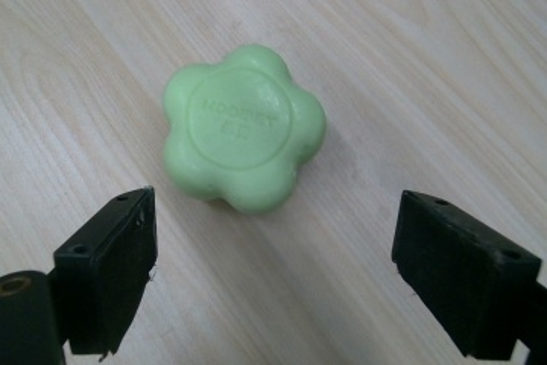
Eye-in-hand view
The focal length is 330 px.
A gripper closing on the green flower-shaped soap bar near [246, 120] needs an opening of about 5.7 cm.
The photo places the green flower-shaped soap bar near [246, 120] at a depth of 11.9 cm.
